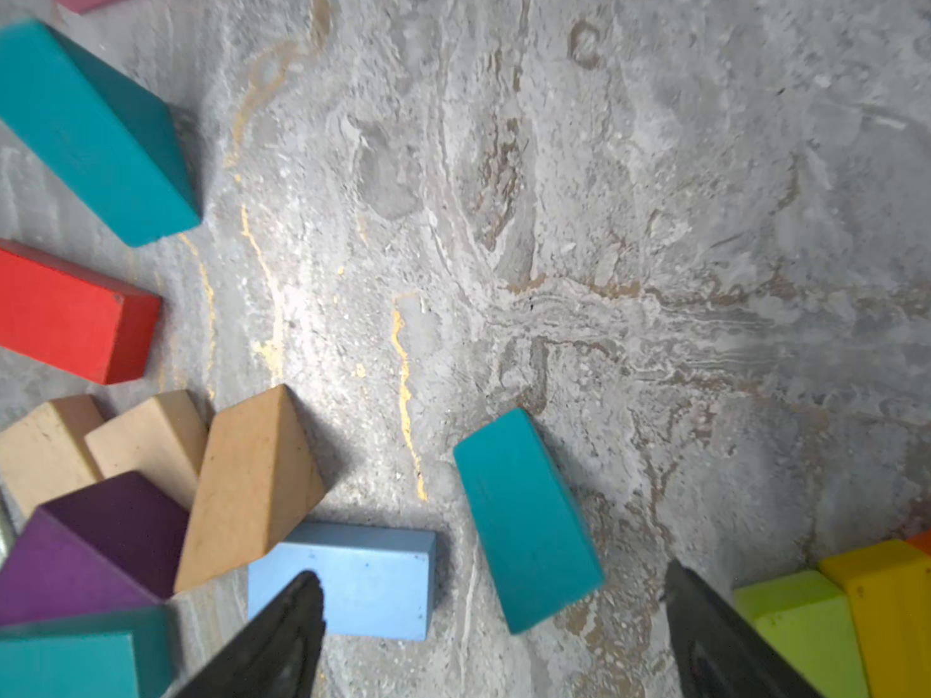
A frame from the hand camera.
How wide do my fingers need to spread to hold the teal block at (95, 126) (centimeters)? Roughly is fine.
3 centimeters
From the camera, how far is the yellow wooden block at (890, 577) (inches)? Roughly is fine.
5 inches
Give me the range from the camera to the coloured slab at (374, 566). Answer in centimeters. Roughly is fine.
14 centimeters
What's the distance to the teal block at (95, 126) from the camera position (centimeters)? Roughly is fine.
12 centimeters
